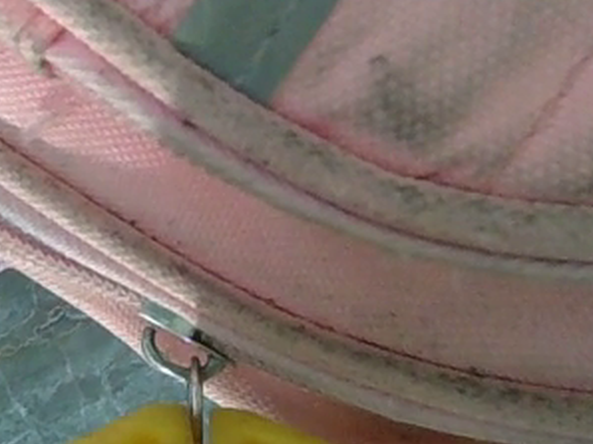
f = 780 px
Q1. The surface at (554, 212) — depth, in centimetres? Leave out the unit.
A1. 7.7

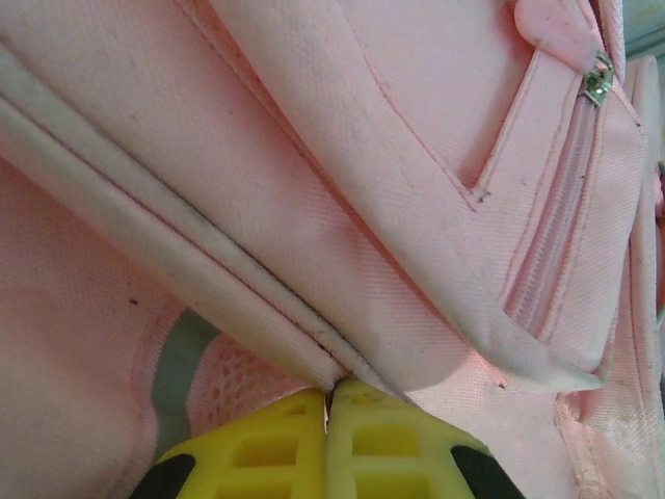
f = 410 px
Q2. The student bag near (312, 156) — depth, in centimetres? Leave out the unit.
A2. 8.3

